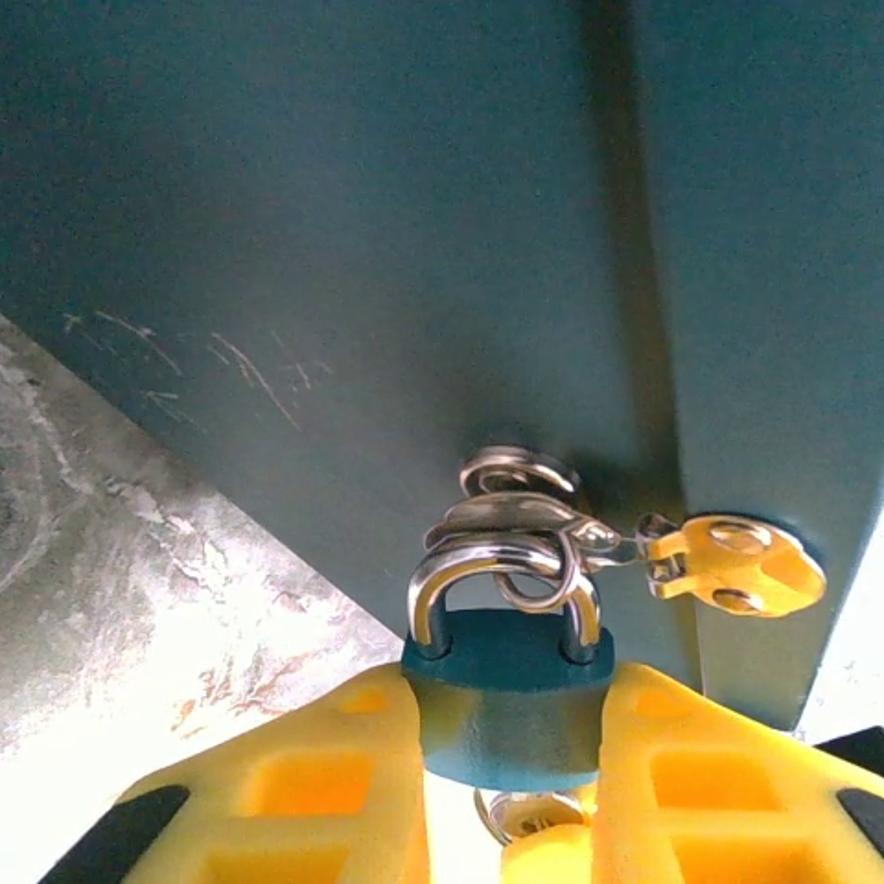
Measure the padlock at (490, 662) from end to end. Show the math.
Real span ~ 2.7 cm
Opposite edges: (402, 662), (614, 662)
Apparent span = 614 - 402 = 212 px
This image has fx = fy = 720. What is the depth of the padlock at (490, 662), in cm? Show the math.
Distance from the camera = focal length * real span / apparent span = 720 * 2.7 / 212 = 9.2 cm
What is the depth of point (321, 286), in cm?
6.6
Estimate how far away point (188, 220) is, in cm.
6.3
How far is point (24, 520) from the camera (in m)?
0.087
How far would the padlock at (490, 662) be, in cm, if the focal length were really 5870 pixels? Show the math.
Distance from the camera = focal length * real span / apparent span = 5870 * 2.7 / 212 = 74.8 cm
